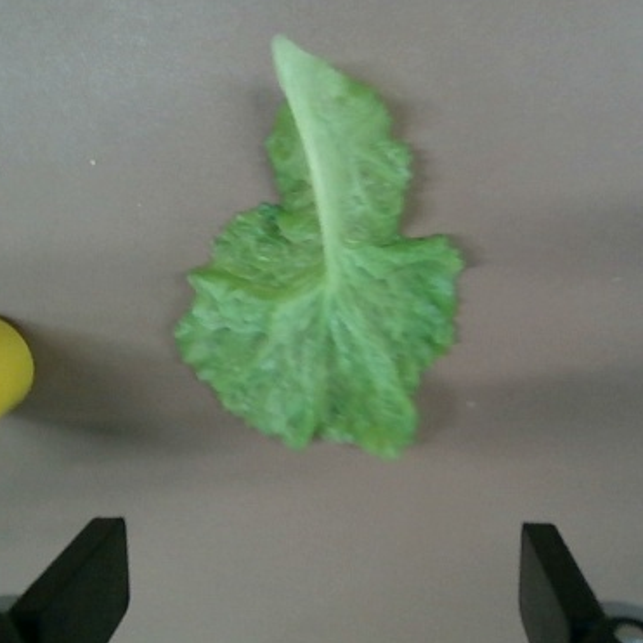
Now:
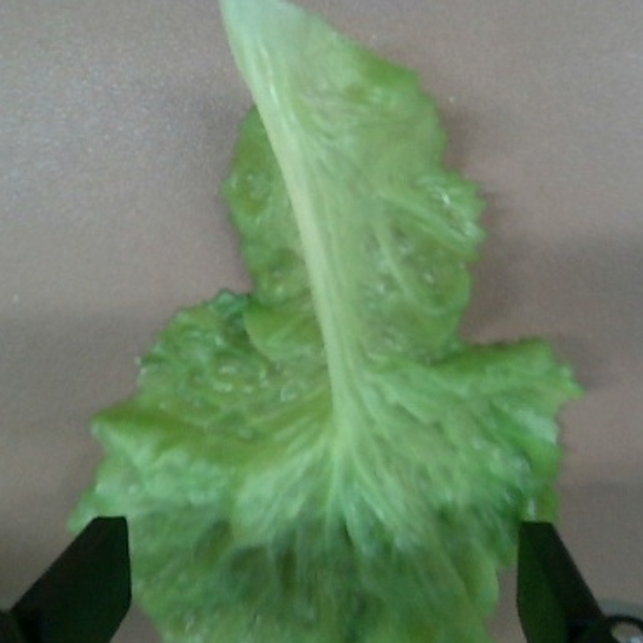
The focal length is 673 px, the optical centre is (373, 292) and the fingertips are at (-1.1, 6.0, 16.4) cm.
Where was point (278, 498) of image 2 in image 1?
[294, 318]
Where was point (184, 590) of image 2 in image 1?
[237, 376]
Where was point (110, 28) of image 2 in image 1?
[197, 48]
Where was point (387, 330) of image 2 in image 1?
[356, 226]
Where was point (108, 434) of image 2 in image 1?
[198, 281]
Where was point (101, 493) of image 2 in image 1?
[195, 315]
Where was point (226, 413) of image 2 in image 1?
[264, 273]
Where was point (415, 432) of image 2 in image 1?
[371, 284]
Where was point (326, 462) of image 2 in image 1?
[322, 298]
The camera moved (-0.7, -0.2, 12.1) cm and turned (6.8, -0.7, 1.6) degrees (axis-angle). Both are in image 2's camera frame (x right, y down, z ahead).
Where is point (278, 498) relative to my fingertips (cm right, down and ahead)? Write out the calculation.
Same point in image 1: (294, 318)
Lens distortion: small
Without the rotation = (294, 318) rotated by (-6.8, 0.7, -1.6) degrees = (303, 401)
Disparity in y = 401 - 498 = -97 px
Pixels from centre = 401 - 292 = 109 px
Depth = (focal length * move down - pixels from centre * move ahead) / disparity = (673 * (-0.2) - 109 * 12.1) / (-97) = (-134.6 - 1318.9) / (-97) = -1453.5 / (-97) = 15.0 cm
Right of the camera = (x - centre x) * depth / focal length = (278 - 373) * 15.0 / 673 = -2.1 cm
Down from the camera = (y - centre y) * depth / focal length = (498 - 292) * 15.0 / 673 = 4.6 cm
From the fingertips = (right, down, depth) - fingertips = (-2.1, 4.6, 15.0) - (-1.1, 6.0, 16.4) = (-1.0, -1.4, -1.4) cm
Between the fingers? maybe
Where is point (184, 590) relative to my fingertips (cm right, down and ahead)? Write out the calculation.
Same point in image 1: (237, 376)
Lens distortion: small
Without the rotation = (237, 376) rotated by (-6.8, 0.7, -1.6) degrees = (246, 462)
Disparity in y = 462 - 590 = -128 px
Pixels from centre = 462 - 292 = 170 px
Depth = (focal length * move down - pixels from centre * move ahead) / disparity = (673 * (-0.2) - 170 * 12.1) / (-128) = (-134.6 - 2057) / (-128) = -2191.6 / (-128) = 17.1 cm
Right of the camera = (x - centre x) * depth / focal length = (184 - 373) * 17.1 / 673 = -4.8 cm
Down from the camera = (y - centre y) * depth / focal length = (590 - 292) * 17.1 / 673 = 7.6 cm
From the fingertips = (right, down, depth) - fingertips = (-4.8, 7.6, 17.1) - (-1.1, 6.0, 16.4) = (-3.7, 1.6, 0.7) cm
Between the fingers? maybe
